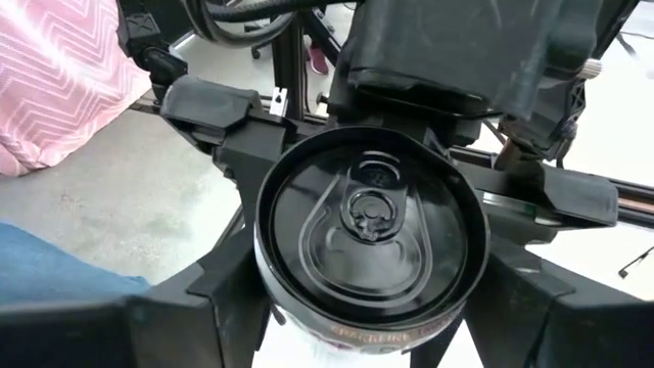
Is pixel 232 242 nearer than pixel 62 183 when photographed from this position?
Yes

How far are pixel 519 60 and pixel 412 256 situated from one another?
0.06 m

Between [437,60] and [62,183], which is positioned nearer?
[437,60]

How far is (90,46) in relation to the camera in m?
1.54

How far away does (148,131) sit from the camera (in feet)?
5.89

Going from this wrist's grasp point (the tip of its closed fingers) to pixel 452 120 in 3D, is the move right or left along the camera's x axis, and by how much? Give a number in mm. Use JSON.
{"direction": "right", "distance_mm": 38}

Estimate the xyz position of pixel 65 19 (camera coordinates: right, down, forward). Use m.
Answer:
(-1.114, -0.694, 1.402)

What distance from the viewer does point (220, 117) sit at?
12.6 centimetres

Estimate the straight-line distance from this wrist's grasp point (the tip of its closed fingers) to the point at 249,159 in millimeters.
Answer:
51

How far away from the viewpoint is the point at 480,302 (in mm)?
81

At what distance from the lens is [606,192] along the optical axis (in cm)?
13.2

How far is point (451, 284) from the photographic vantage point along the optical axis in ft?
0.26

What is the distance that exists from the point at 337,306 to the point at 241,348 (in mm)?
27

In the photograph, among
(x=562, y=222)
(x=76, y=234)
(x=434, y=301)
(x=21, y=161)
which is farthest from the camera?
(x=21, y=161)

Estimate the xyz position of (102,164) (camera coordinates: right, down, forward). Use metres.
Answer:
(-1.101, -0.090, 1.615)

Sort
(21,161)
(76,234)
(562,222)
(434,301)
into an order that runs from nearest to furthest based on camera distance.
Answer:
(434,301) < (562,222) < (76,234) < (21,161)

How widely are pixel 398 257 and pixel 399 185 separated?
0.061ft

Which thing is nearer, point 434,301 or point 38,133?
point 434,301

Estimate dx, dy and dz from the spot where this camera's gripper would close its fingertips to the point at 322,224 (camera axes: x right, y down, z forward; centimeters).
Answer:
(-1.2, -0.8, -2.7)

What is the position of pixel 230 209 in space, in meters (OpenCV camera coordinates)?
(-0.419, 0.116, 1.444)

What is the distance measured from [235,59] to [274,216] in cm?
244.0

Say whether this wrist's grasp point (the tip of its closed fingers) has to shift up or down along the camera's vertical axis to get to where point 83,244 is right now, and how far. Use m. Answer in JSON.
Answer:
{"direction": "down", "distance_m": 0.229}

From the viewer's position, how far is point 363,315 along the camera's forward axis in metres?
0.07

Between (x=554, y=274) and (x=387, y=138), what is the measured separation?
0.165ft

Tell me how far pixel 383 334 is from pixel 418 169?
0.04 m

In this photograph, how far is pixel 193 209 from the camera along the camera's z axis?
4.715 ft

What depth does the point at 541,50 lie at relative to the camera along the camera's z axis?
0.09 meters
